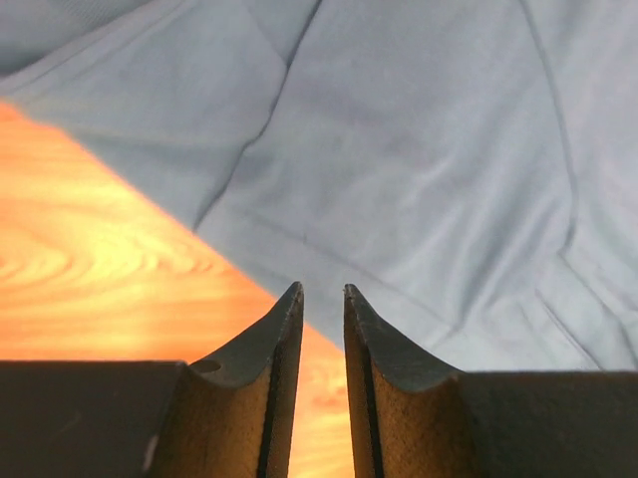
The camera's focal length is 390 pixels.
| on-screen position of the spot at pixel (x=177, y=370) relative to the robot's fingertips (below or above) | below |
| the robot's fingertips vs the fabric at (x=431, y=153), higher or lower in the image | lower |
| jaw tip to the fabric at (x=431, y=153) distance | 11.5 cm |
